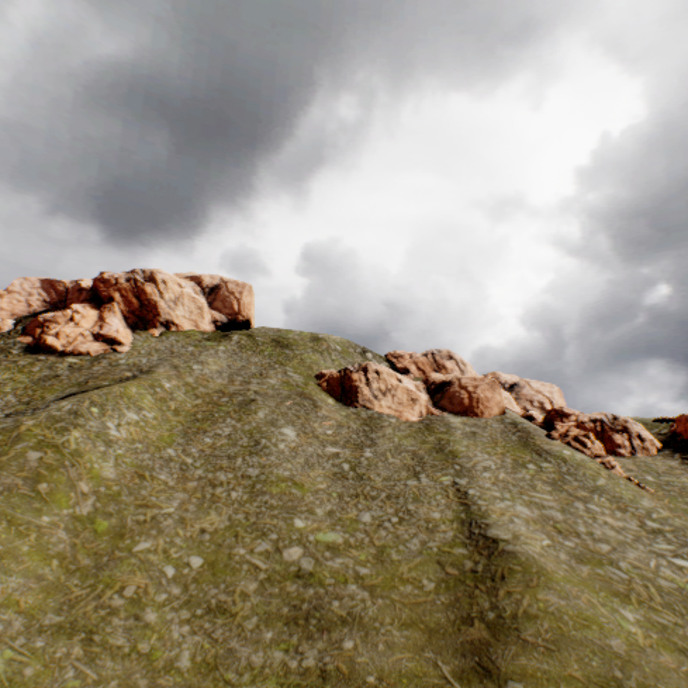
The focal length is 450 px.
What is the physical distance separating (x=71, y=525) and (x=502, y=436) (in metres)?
38.4

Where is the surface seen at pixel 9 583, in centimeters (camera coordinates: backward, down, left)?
(-2275, 1173, 1624)

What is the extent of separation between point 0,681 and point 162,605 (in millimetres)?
6681

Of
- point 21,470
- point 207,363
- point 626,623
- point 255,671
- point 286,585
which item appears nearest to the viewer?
point 255,671

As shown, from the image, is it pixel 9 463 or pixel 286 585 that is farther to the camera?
pixel 9 463

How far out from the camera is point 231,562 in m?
27.1

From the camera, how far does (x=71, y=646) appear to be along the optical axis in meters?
20.4

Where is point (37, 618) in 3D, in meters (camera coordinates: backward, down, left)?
(-21.55, 12.78, 14.14)

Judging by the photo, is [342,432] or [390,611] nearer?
[390,611]

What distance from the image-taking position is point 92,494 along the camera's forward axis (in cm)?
3065

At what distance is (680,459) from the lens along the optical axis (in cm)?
4771

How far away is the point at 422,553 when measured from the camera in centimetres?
2754

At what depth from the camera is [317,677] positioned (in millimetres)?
19145

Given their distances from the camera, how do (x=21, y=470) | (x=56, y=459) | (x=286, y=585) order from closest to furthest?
(x=286, y=585), (x=21, y=470), (x=56, y=459)

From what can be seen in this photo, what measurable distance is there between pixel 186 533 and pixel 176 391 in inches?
967

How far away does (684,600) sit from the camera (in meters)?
23.5

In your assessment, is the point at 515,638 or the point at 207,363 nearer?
the point at 515,638

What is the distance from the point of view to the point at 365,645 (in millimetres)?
20660

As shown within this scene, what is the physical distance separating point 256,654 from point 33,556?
1348 centimetres

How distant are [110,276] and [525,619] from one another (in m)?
73.8

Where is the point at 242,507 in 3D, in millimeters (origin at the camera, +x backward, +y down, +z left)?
(-32685, 11834, 7191)

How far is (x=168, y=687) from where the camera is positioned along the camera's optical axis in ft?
62.2

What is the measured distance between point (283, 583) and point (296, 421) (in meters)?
23.7
